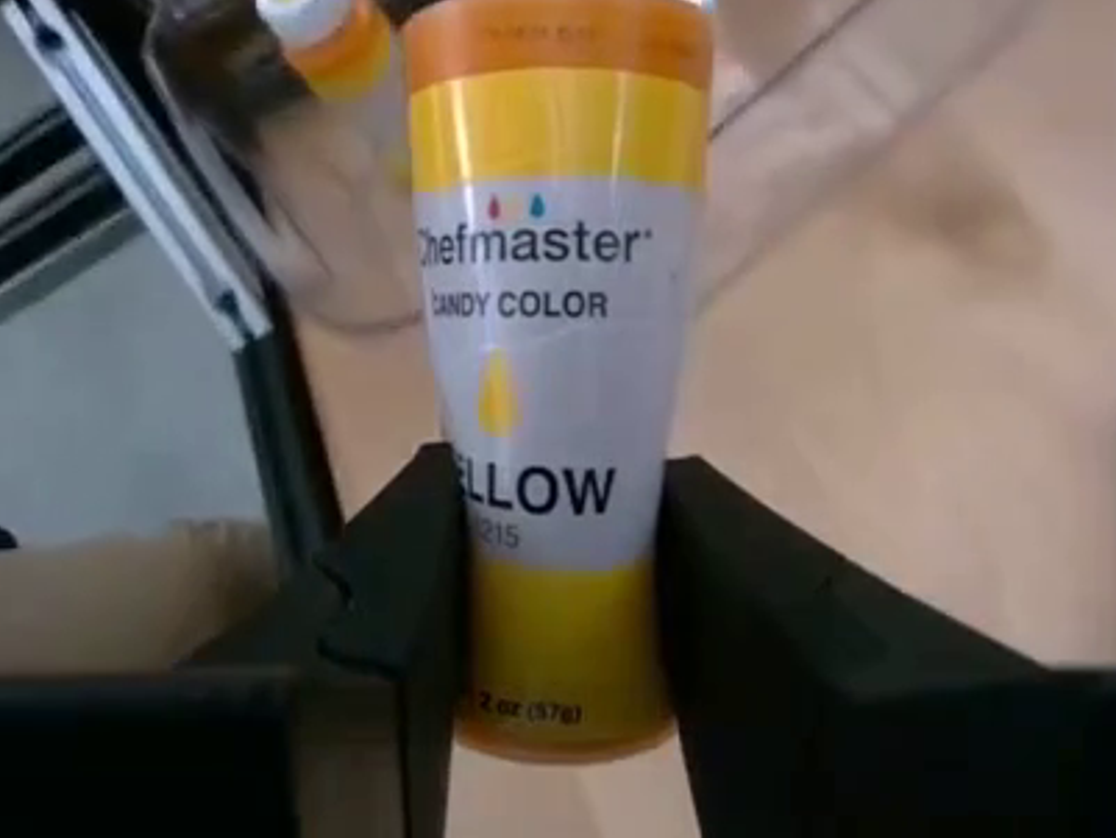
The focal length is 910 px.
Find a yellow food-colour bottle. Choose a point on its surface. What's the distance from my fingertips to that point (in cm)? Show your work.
Where the fingertips would meet: pixel (562, 488), depth ≈ 10.9 cm
Yellow food-colour bottle: pixel (563, 54), depth ≈ 8.5 cm
Forward = object depth − fingertip depth = 8.5 − 10.9 = -2.4 cm
Right of the fingertips ≈ -0.2 cm
Down from the fingertips ≈ -4.5 cm
Distance = √(forward² + right² + down²) = √((-2.4)² + (-0.2)² + (-4.5)²) = 5.1 cm
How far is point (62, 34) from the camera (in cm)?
33.2
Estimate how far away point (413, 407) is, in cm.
32.3
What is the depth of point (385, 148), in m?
0.334
